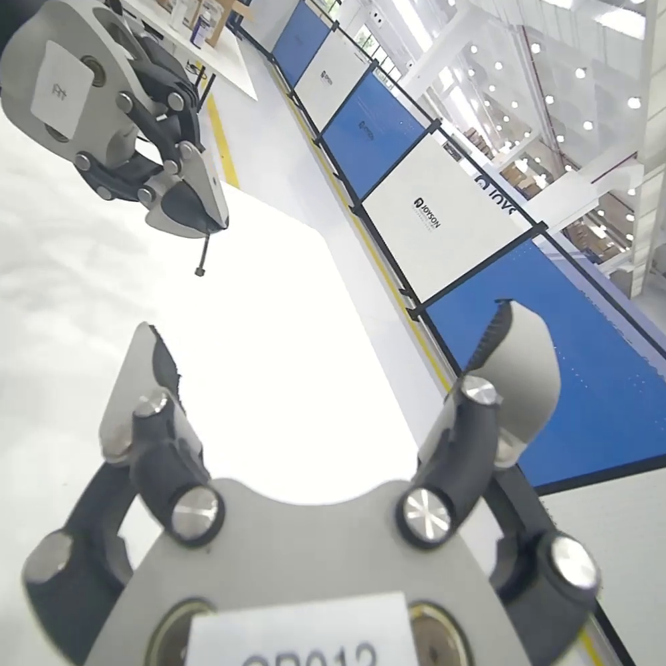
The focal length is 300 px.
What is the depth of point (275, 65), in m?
4.796
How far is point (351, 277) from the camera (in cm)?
226.9
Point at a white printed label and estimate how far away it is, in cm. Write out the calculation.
Location: (64, 80)
Edge pixels: (49, 126), (71, 55)
Apparent span = √((71 − 49)² + (126 − 55)²) = 74 px
Physical span ≈ 4.4 cm
Distance from the camera = focal length × physical span ÷ apparent span = 300 × 4.4 ÷ 74 = 17.8 cm
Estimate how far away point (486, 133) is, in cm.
550.8
